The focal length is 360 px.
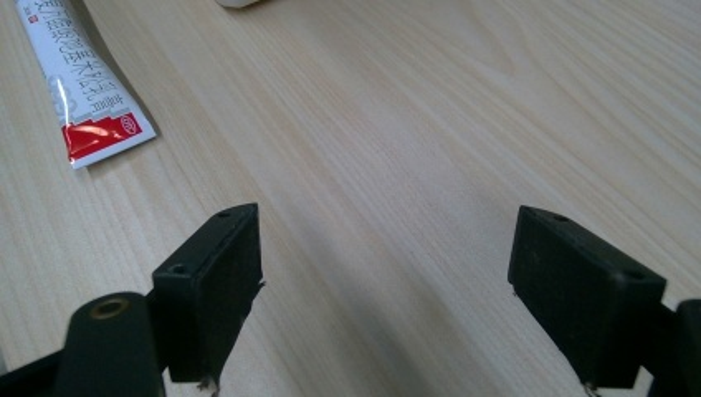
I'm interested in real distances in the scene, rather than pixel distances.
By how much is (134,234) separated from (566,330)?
0.148 metres

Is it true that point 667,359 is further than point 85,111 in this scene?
No

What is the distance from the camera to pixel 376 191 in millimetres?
151

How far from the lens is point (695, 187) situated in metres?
0.154

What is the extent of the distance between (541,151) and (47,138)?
220 mm

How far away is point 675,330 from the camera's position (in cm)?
6.1

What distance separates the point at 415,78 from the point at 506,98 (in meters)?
0.044

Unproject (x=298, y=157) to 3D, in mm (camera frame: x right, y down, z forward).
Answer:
(-22, -17, 156)

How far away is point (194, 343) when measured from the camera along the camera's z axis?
67mm

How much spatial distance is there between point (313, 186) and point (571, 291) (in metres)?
0.101

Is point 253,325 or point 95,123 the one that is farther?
point 95,123

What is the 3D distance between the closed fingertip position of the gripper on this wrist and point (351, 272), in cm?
3.5

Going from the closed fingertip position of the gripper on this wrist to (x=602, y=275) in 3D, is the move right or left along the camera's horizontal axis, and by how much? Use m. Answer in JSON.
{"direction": "right", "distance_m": 0.039}

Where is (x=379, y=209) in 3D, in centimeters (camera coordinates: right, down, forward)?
(1.2, 0.5, 14.8)

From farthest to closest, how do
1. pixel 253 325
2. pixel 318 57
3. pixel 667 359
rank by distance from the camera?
pixel 318 57
pixel 253 325
pixel 667 359

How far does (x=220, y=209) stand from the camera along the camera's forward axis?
0.147 metres

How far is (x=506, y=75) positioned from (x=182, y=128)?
15.5 cm

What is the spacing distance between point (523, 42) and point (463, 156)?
0.253ft

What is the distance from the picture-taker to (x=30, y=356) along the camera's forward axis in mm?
125

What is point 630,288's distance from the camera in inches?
2.49

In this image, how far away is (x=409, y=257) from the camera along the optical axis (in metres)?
0.141

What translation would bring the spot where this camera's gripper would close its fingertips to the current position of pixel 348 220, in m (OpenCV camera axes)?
(-0.010, 0.003, 0.034)

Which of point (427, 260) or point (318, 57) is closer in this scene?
point (427, 260)

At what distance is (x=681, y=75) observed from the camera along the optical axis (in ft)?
0.580

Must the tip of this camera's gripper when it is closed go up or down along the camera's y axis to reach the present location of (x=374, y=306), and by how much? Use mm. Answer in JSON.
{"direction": "down", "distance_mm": 34}

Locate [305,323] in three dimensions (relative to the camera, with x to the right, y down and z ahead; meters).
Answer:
(-0.016, 0.046, 0.131)

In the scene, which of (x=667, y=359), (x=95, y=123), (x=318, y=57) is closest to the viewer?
(x=667, y=359)
